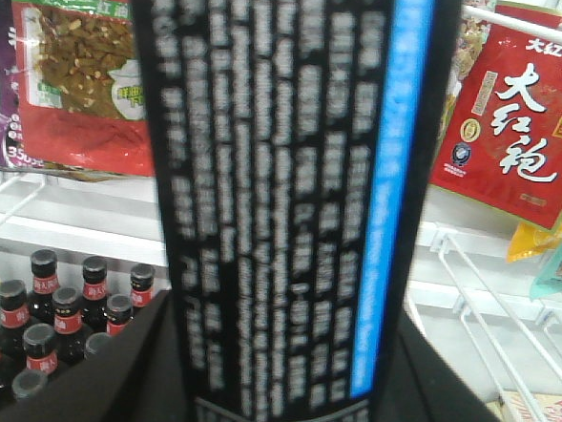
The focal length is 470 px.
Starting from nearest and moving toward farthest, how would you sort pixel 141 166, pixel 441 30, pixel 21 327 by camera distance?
pixel 441 30 < pixel 141 166 < pixel 21 327

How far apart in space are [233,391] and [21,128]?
476mm

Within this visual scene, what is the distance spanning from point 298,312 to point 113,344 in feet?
0.128

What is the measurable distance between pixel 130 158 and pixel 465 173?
0.373 m

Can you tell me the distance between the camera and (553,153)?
49.2cm

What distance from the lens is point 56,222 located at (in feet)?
2.052

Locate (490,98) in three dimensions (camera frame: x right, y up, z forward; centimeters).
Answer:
(22.4, 12.0, 50.5)

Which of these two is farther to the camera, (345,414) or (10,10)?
(10,10)

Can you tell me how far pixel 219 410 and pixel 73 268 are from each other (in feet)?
2.147

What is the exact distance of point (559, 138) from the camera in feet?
1.592

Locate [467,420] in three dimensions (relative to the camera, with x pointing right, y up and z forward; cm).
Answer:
(2.7, -3.0, 7.0)

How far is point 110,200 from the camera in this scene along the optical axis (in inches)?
24.08

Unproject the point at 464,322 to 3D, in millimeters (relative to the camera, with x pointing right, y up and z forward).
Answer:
(275, -167, 720)

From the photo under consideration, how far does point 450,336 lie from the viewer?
740 mm

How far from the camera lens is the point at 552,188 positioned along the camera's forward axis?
1.665 feet

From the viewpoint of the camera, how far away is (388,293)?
64 millimetres

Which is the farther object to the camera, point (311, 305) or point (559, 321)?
point (559, 321)

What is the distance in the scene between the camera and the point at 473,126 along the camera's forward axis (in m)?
0.525

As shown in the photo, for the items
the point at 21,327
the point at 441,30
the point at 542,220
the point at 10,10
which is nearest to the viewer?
the point at 441,30

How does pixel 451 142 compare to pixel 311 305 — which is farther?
pixel 451 142

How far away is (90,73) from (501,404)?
2.563 ft

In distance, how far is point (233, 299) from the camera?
61 mm
